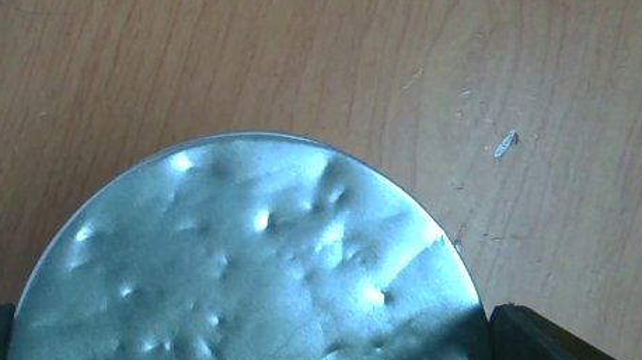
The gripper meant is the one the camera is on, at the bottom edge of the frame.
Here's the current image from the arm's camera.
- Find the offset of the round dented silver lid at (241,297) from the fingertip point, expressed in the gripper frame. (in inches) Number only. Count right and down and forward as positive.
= (-0.1, -0.4, +0.0)
